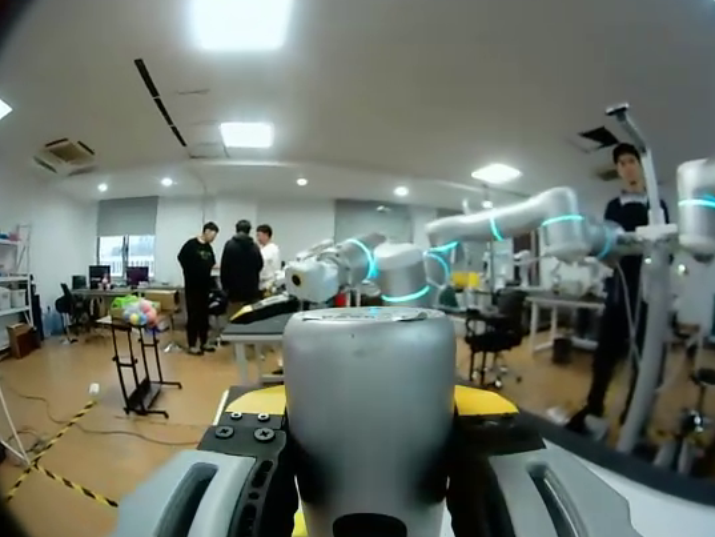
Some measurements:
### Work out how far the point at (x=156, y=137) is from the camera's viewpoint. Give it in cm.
245 cm

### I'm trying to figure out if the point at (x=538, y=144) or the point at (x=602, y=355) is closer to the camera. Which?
the point at (x=602, y=355)

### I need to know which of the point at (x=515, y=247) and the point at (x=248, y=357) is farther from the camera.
the point at (x=515, y=247)

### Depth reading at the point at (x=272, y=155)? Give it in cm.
350 cm

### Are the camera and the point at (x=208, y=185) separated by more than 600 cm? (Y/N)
N

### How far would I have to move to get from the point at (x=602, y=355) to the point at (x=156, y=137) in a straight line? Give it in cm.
463 cm

